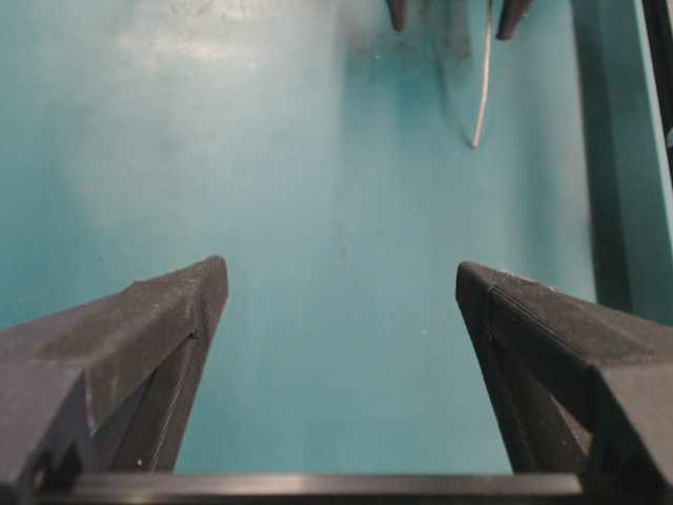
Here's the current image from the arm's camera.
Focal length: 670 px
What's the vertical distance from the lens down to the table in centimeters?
23.6
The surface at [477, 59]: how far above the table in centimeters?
0.0
